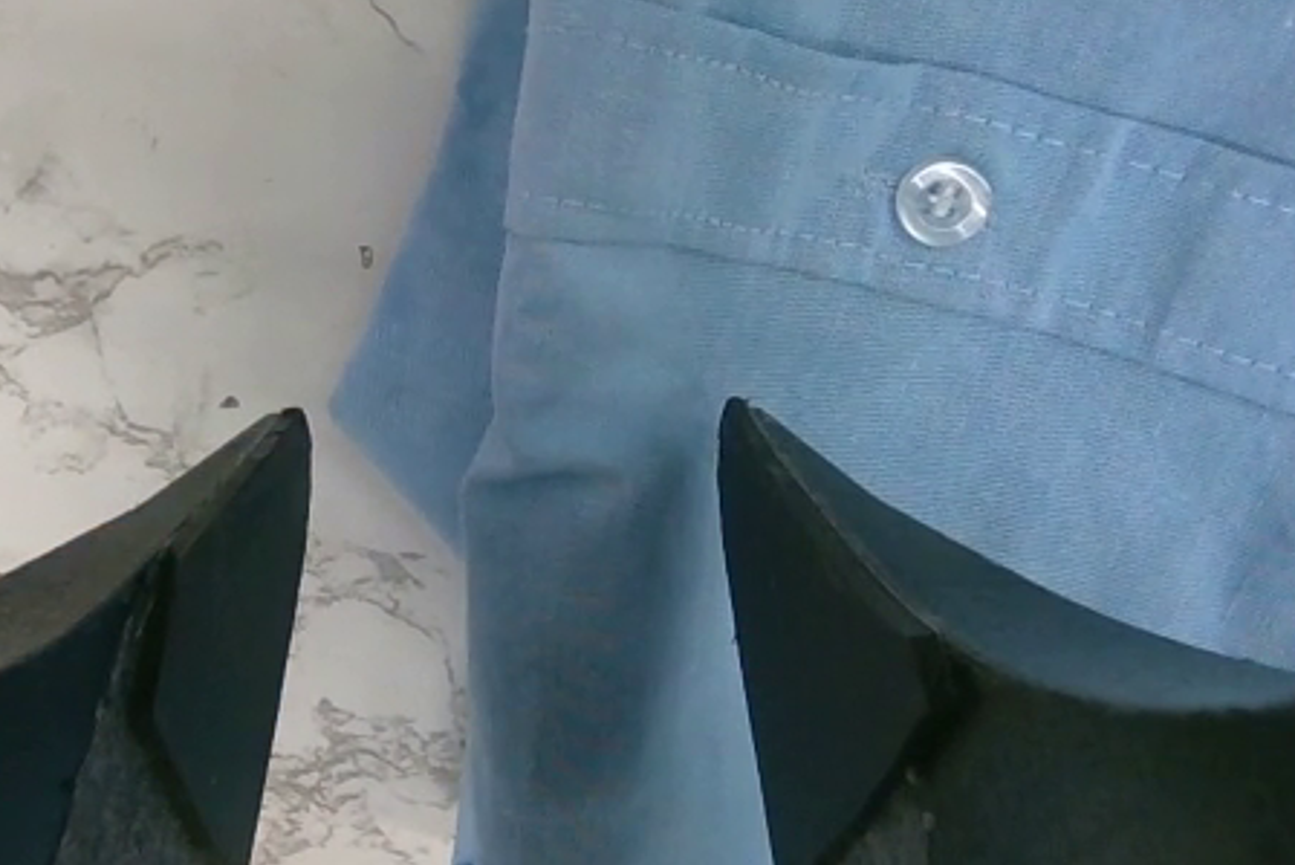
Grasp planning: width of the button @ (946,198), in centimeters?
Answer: 1.2 centimeters
